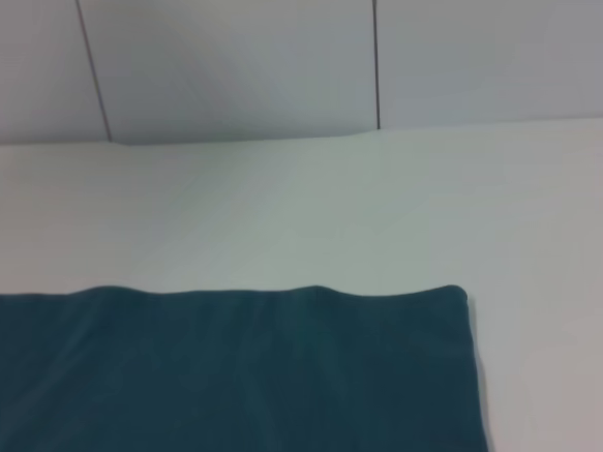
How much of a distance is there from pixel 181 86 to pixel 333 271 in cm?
44.3

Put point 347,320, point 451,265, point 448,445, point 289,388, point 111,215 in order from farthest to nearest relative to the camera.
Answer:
point 111,215, point 451,265, point 347,320, point 289,388, point 448,445

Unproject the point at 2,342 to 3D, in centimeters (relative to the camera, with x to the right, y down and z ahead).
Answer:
(-22.3, 8.7, 47.3)

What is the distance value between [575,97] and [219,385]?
0.61 metres

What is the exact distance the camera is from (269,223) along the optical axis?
61.6 cm

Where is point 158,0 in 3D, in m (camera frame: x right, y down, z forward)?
(-0.181, -0.287, 0.804)

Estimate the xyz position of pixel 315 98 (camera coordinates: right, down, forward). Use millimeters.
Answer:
(19, -168, 830)

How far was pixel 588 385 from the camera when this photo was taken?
1.220 ft

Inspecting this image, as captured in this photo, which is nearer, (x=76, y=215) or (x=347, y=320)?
(x=347, y=320)

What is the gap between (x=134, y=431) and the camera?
0.37m

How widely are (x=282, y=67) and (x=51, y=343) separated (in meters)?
0.49

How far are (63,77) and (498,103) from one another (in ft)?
1.93

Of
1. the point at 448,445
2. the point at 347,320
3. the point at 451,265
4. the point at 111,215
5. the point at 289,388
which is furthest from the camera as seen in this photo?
the point at 111,215

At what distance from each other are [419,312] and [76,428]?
0.784ft

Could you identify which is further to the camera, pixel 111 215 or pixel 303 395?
pixel 111 215

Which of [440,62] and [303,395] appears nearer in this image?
[303,395]

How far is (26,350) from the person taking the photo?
0.46 m

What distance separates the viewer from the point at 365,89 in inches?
32.20

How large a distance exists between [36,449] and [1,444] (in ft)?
0.08

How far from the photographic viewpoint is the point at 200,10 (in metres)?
0.80

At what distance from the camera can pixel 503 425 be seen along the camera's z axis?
0.35m

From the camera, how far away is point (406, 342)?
0.42 metres

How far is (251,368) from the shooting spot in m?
0.41
